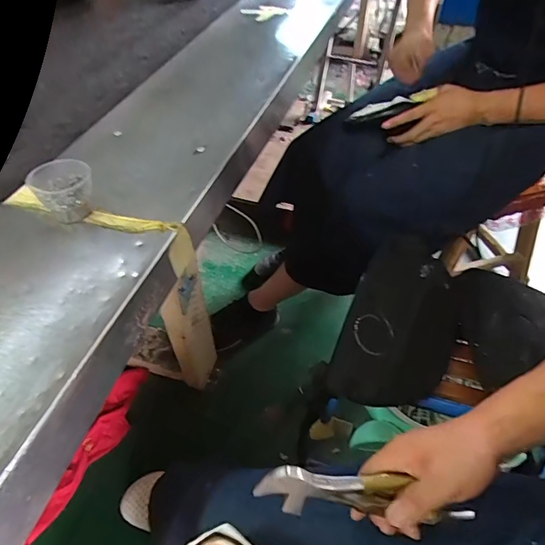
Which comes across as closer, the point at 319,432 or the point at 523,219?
the point at 319,432

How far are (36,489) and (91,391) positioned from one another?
0.080 meters

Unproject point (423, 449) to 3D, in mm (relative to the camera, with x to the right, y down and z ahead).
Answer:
(129, 150, 365)

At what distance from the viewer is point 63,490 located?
0.934 m

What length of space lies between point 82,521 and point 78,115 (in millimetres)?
799

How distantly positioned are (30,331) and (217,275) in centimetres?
94.9

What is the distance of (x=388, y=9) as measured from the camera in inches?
97.63

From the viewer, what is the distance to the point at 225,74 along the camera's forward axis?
74.5 centimetres

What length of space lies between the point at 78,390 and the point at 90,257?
0.149m

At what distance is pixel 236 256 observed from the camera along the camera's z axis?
54.43 inches

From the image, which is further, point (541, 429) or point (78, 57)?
point (78, 57)

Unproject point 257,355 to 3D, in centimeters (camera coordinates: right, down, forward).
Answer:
(-4.0, 22.0, 113.8)

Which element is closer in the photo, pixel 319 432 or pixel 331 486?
pixel 331 486

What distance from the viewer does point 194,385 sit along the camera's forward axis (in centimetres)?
105.1

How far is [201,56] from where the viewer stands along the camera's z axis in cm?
75.8

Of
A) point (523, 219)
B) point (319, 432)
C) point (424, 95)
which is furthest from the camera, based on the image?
point (523, 219)

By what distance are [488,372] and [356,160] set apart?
1.557 ft

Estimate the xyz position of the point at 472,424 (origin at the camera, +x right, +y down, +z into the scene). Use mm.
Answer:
(169, 128, 362)

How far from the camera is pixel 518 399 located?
363 mm

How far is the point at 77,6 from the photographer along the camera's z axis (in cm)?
111.2

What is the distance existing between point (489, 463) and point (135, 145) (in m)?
0.553

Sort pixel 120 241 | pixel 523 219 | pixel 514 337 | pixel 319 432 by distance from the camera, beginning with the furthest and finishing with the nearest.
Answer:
pixel 523 219 → pixel 319 432 → pixel 514 337 → pixel 120 241

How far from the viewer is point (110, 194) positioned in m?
0.533
